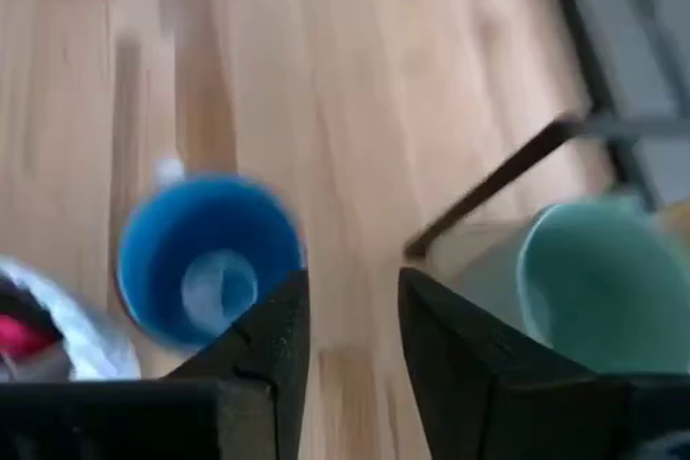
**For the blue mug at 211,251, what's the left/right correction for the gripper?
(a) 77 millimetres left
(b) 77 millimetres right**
(a)

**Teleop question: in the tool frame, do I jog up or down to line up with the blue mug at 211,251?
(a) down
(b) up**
(a)

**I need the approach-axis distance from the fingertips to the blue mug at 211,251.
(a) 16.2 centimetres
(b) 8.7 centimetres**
(a)

